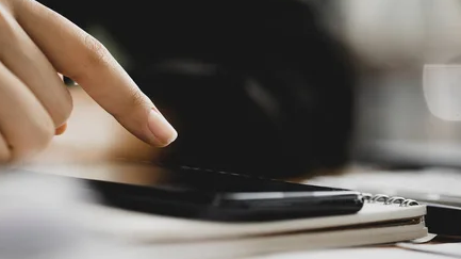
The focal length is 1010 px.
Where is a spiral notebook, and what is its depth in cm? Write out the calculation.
Location: (251, 236)
Edges: (79, 216), (427, 232)
Size in pixels = sqrt((427 - 79)^2 + (232 - 216)^2) = 348 px
True size: about 16.0 cm
Distance = focal length * true size / size in pixels = 1010 * 16.0 / 348 = 46.4 cm
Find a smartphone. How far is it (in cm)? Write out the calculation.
Location: (225, 196)
Edges: (80, 179), (363, 203)
Size in pixels = sqrt((363 - 80)^2 + (203 - 179)^2) = 284 px
True size: about 13.4 cm
Distance = focal length * true size / size in pixels = 1010 * 13.4 / 284 = 47.7 cm
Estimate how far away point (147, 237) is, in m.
0.436
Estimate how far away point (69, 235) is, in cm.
45.1
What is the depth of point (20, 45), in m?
0.606
